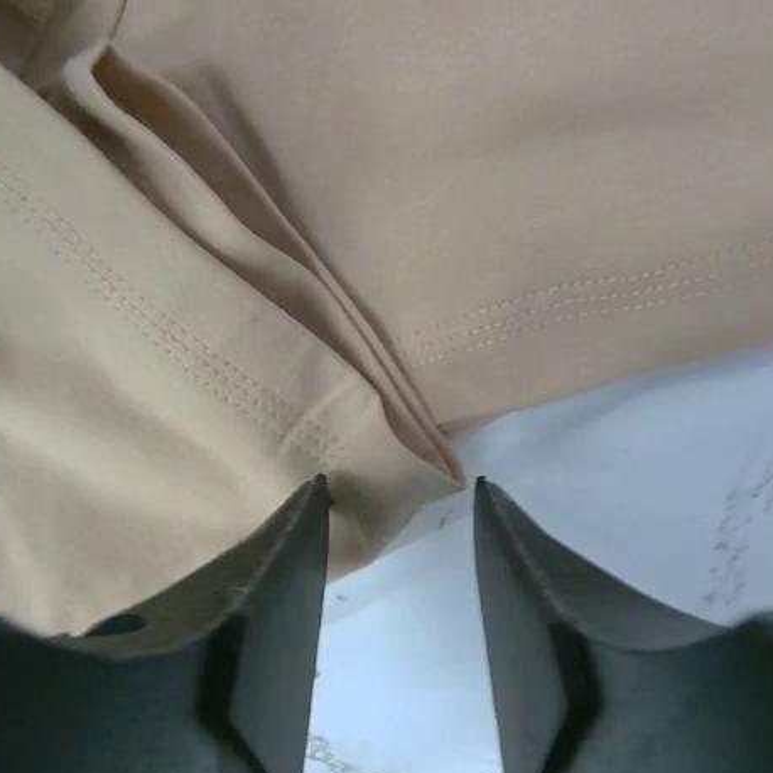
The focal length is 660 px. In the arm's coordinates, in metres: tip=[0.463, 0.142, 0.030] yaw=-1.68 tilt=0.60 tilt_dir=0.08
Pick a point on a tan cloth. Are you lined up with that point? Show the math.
Tan cloth: at (356, 227)
Going straight down, the gripper lands at: (400, 498)
Offset right in the picture ≈ -0.010 m
Offset up in the picture ≈ 0.059 m
Picture right, in the arm's axes = (cos(yaw), sin(yaw)) = (cos(-1.68), sin(-1.68)) = (-0.109, -0.994)
Picture up, in the arm's axes = (-sin(yaw), cos(yaw)) = (0.994, -0.109)
Move = offset right × picture right + offset up × picture up = -0.010 × (-0.109, -0.994) + 0.059 × (0.994, -0.109) = (0.060, 0.004) m
New position = tip + move = (0.463, 0.142) + (0.060, 0.004) = (0.523, 0.146) m
Length of the move = √(0.060² + 0.004²) = 0.060 m
Lined up (within 0.02 m)? 0.060 ≥ 0.02, so no
